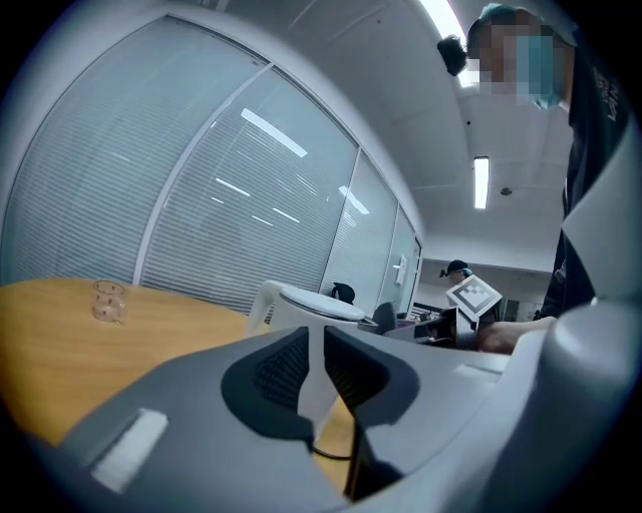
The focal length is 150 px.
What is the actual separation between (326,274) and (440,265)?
3696 mm

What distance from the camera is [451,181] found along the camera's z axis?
212.7cm

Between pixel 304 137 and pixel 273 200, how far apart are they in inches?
21.45

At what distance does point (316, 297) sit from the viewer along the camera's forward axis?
21.4 centimetres

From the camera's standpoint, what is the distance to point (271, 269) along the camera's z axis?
2.857 ft

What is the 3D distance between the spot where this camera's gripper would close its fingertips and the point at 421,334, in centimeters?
15.6

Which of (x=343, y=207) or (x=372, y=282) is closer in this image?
(x=343, y=207)

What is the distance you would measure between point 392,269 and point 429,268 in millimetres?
2308

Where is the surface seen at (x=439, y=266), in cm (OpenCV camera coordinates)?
(306.2, 28.2, 328.1)

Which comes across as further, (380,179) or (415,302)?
(415,302)

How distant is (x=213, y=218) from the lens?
0.64 metres

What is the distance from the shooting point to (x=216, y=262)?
668 millimetres

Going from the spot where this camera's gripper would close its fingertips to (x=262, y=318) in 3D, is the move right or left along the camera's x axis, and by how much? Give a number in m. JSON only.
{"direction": "left", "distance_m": 0.115}

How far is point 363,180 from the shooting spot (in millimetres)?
1390

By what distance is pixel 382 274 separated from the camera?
182.1 cm

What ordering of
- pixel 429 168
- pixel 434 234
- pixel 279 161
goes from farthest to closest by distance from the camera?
pixel 434 234 > pixel 429 168 > pixel 279 161

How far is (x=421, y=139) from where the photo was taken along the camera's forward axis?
5.700 feet

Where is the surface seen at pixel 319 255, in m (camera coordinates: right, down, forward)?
(-0.006, 0.007, 1.108)

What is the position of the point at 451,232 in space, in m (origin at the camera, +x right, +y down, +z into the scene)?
(3.089, -0.520, 2.873)

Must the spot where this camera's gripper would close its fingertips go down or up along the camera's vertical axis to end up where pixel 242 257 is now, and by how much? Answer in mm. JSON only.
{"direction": "up", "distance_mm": 43}

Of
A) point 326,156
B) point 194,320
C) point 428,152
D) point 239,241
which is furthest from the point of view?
point 428,152

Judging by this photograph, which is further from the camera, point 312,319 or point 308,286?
point 308,286

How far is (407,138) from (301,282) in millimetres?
2617

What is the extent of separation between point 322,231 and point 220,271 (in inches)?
28.24

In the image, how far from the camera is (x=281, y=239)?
2.944ft

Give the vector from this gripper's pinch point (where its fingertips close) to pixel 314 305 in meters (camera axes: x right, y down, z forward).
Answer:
(-0.015, 0.004, 0.057)

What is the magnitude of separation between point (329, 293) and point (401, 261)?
5.308ft
